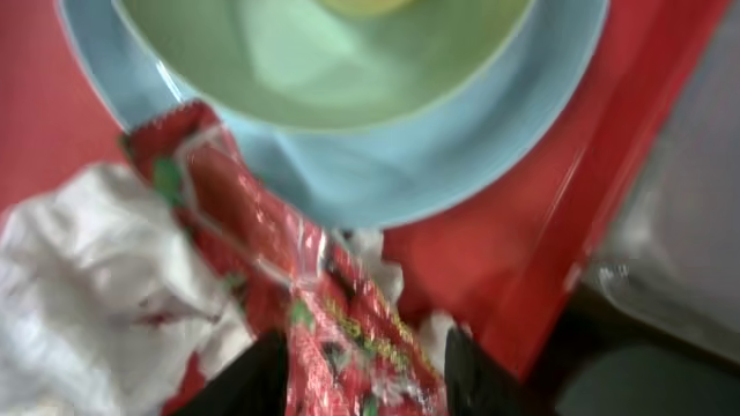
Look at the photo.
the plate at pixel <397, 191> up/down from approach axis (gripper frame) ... Up by 17 mm
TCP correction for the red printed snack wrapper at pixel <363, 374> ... Left by 1 mm, down by 30 mm
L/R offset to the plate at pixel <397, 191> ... Right by 11 mm
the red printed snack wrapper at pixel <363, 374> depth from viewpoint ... 123 mm
